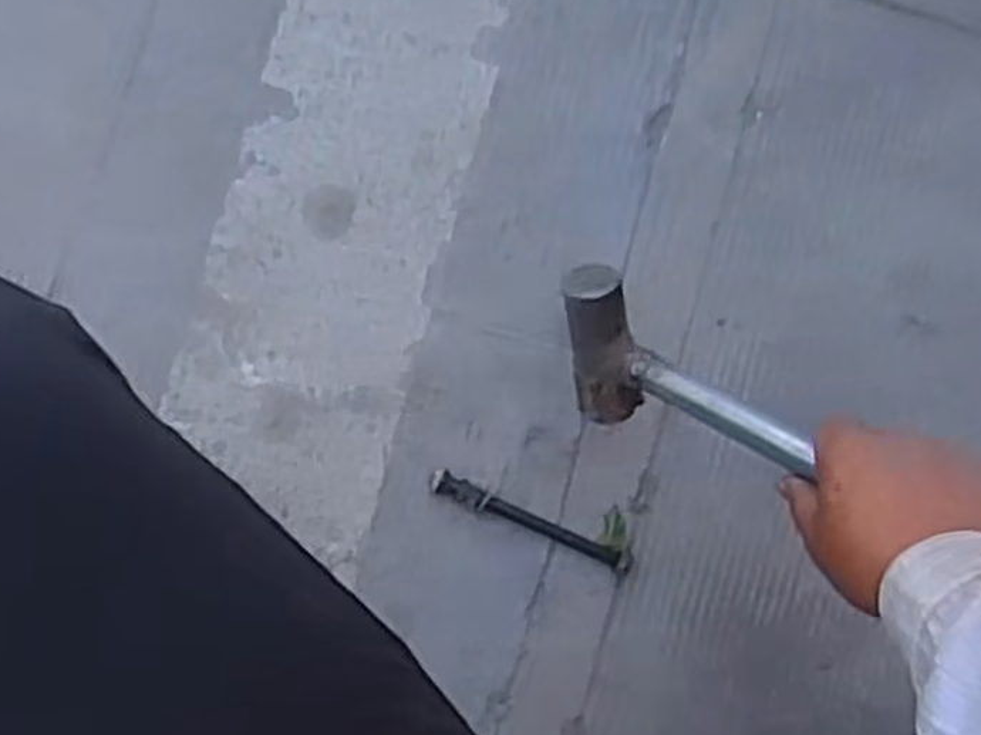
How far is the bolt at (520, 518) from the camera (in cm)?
71.7
